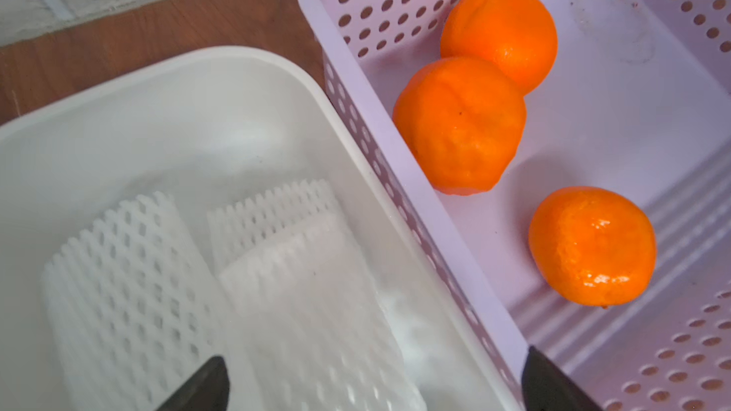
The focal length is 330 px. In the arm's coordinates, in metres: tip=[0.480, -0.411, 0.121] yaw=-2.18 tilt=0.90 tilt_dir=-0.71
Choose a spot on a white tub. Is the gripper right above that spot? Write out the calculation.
White tub: pixel (63, 115)
Going straight down, the gripper lands at: (362, 353)
Offset right in the picture ≈ -0.134 m
Offset up in the picture ≈ 0.089 m
Picture right, in the arm's axes = (cos(yaw), sin(yaw)) = (cos(-2.18), sin(-2.18)) = (-0.572, -0.820)
Picture up, in the arm's axes = (-sin(yaw), cos(yaw)) = (0.820, -0.572)
Move = offset right × picture right + offset up × picture up = -0.134 × (-0.572, -0.820) + 0.089 × (0.820, -0.572) = (0.150, 0.059) m
Target = tip + move = (0.480, -0.411) + (0.150, 0.059) = (0.630, -0.352) m
Distance to move = √(0.150² + 0.059²) = 0.161 m
Lined up (within 0.02 m)? 0.161 ≥ 0.02, so no
